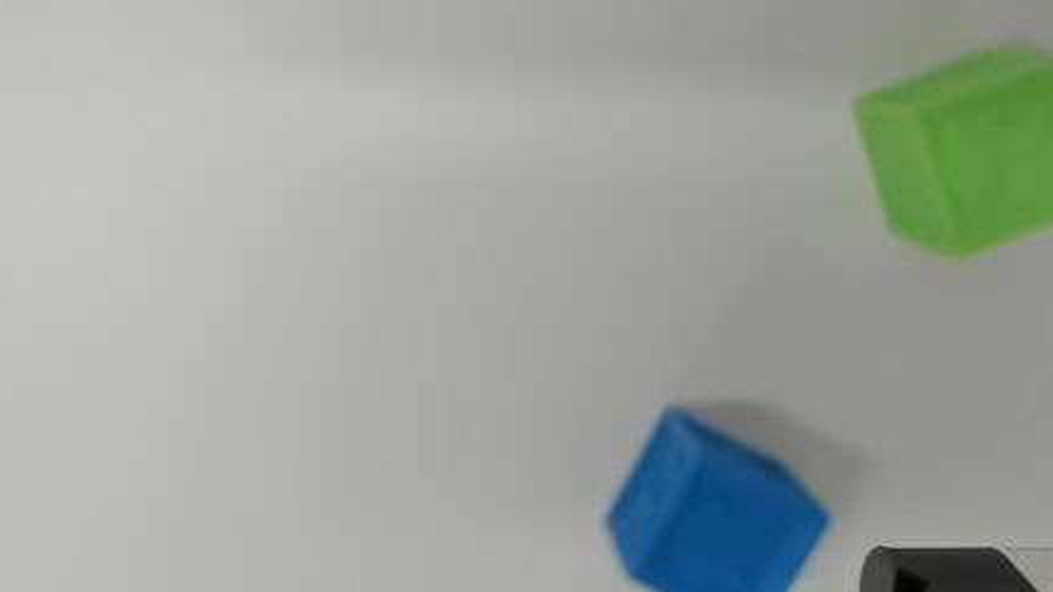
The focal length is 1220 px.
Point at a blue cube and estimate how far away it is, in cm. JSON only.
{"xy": [716, 518], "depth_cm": 43.6}
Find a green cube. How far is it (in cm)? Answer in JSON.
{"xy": [981, 148], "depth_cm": 41.3}
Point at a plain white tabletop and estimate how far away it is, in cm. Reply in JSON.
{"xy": [211, 148], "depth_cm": 46.5}
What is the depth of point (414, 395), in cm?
48.0
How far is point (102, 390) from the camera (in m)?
0.480
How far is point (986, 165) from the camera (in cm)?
41.4
